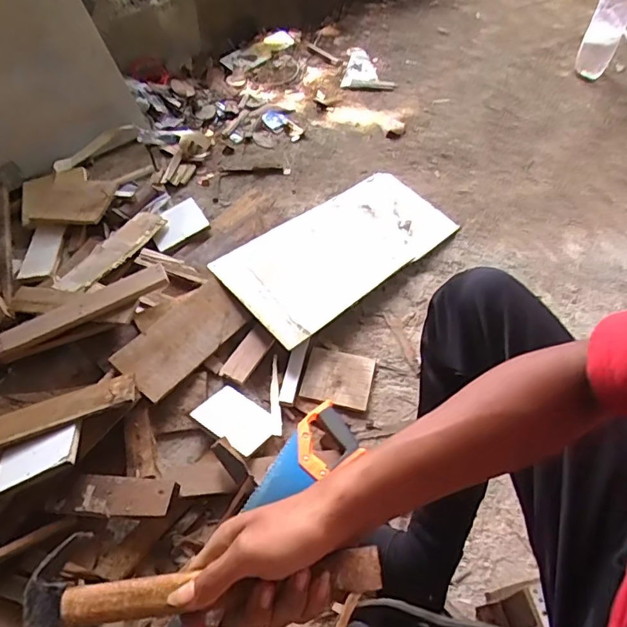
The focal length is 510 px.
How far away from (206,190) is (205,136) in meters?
0.255

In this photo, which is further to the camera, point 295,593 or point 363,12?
point 363,12

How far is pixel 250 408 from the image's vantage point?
0.943 meters

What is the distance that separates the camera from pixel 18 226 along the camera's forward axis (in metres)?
1.253

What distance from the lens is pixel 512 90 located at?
5.048 feet

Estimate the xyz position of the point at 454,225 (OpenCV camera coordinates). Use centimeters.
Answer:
(34.2, -21.4, 123.3)

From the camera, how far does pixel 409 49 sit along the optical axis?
66.60 inches

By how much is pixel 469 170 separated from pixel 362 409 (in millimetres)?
753

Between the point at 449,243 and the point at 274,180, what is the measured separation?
1.622 feet

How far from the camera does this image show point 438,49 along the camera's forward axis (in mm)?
1662

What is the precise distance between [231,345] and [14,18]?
1111 mm

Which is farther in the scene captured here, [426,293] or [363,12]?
[363,12]

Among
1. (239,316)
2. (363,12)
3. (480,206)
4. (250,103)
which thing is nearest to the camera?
(239,316)

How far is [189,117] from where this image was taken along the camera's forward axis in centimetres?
153.1

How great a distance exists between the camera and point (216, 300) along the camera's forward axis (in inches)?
41.02

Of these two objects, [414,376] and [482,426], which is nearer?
[482,426]

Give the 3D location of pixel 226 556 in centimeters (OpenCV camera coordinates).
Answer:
(-5.8, 16.1, 33.7)

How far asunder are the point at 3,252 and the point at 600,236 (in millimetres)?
1400

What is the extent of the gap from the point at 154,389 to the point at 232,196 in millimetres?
613

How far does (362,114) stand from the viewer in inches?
59.62

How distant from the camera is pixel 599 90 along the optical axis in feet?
5.026

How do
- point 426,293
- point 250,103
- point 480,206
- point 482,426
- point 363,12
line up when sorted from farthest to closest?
point 363,12
point 250,103
point 480,206
point 426,293
point 482,426

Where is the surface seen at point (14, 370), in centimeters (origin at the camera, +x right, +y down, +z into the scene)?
(-61.8, 11.9, 105.2)
